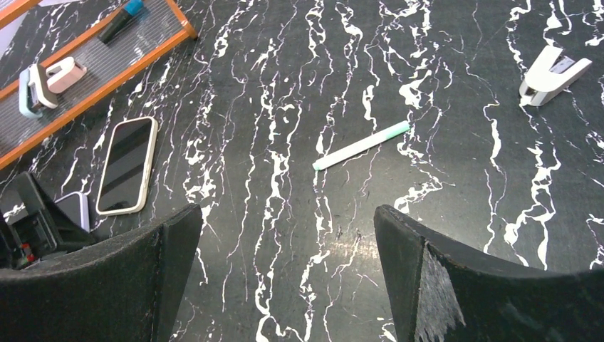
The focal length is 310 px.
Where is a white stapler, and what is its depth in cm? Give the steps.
Pixel: (554, 71)
Edges: (532, 64), (563, 89)
Size in the image = sqrt((563 - 532)^2 + (89 - 64)^2) = 40 px
Actual size ≈ 4.0 cm
Distance = focal length * actual size / size in the image = 310 * 4.0 / 40 = 31.0 cm
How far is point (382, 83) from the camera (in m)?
0.40
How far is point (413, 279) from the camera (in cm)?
9.9
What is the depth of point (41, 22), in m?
0.69
